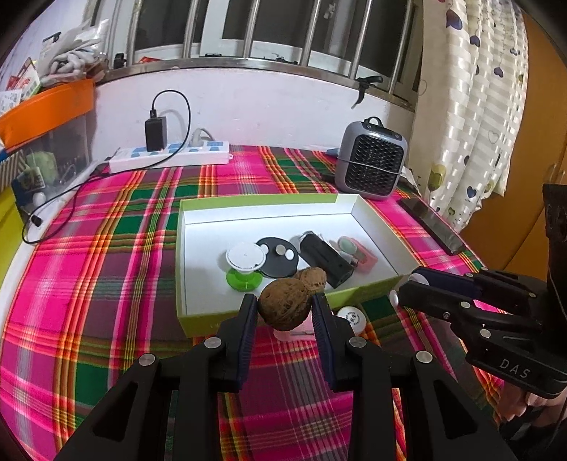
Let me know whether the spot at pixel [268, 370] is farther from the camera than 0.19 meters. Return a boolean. false
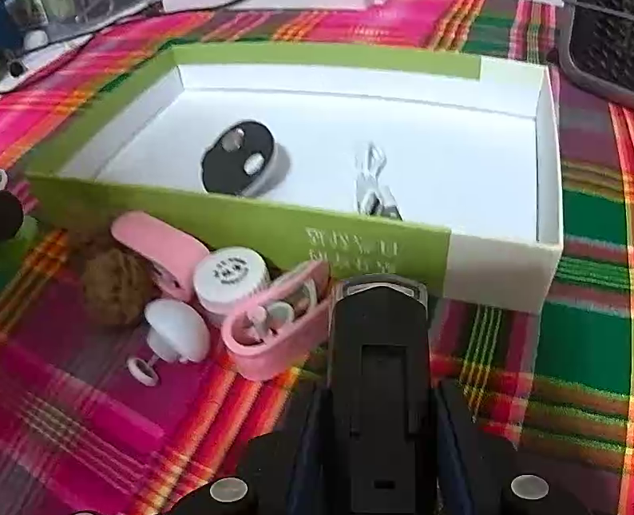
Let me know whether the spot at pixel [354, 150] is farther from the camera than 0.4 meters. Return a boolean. false
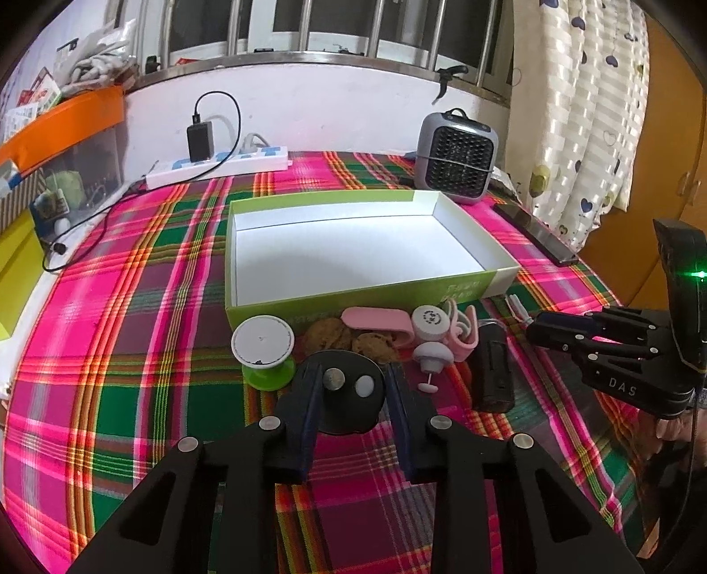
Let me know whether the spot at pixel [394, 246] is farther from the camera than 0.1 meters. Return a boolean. true
